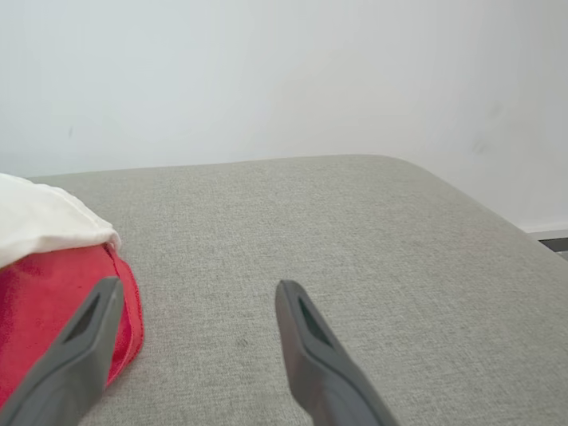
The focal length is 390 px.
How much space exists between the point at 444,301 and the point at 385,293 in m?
0.037

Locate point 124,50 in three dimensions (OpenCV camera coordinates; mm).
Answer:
(-225, -233, 539)

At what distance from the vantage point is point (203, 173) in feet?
1.371

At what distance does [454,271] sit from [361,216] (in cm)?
8.4

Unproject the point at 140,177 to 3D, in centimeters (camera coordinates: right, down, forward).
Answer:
(-15.2, -3.8, 40.0)

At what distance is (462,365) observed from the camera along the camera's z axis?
0.227 m

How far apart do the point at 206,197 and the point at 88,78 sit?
33.4 centimetres

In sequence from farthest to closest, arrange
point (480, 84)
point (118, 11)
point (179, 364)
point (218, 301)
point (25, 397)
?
1. point (480, 84)
2. point (118, 11)
3. point (218, 301)
4. point (179, 364)
5. point (25, 397)

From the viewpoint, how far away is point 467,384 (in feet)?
0.714

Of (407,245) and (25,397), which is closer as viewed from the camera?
(25,397)

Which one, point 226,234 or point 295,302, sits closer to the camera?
point 295,302

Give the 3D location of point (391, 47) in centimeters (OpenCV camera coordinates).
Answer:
(15.9, -25.3, 65.7)

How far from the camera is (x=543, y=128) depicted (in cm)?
82.3

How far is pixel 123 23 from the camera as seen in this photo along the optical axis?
522 mm

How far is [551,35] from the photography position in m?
0.734

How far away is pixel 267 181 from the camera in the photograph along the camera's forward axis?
0.408 m

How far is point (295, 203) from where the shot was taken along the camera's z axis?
0.363 metres

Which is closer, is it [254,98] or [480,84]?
[254,98]

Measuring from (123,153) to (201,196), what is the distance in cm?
31.7

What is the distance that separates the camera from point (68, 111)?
0.551m

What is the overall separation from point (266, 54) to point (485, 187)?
1.706 feet

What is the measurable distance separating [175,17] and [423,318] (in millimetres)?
499

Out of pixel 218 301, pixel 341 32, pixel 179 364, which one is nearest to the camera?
pixel 179 364
